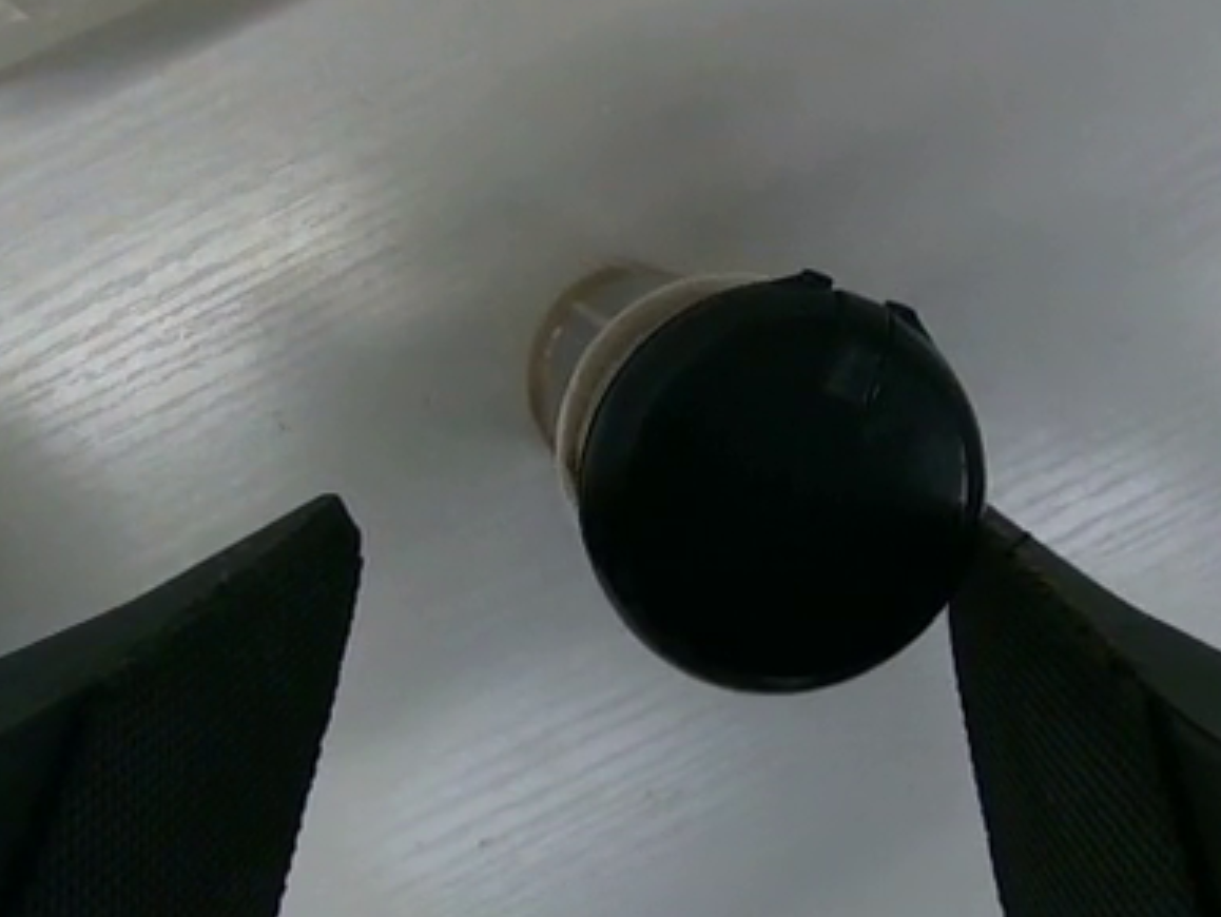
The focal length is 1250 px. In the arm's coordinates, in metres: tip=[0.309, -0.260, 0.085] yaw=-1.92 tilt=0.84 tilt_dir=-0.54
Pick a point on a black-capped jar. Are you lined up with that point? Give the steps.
Black-capped jar: at (773, 479)
Spot straight below the gripper: (641, 517)
Error right in the image ~ 0.007 m
Error up in the image ~ 0.009 m
Image right, in the arm's axes = (cos(yaw), sin(yaw)) = (cos(-1.92), sin(-1.92)) = (-0.342, -0.940)
Image up, in the arm's axes = (-sin(yaw), cos(yaw)) = (0.940, -0.342)
Move = error right * image right + error up * image up = 0.007 * (-0.342, -0.940) + 0.009 * (0.940, -0.342) = (0.006, -0.010) m
Goal = tip + move = (0.309, -0.260) + (0.006, -0.010) = (0.315, -0.270) m
Length of the move = sqrt(0.006**2 + (-0.010)**2) = 0.012 m
Lined up (within 0.02 m)? 0.012 < 0.02, so yes
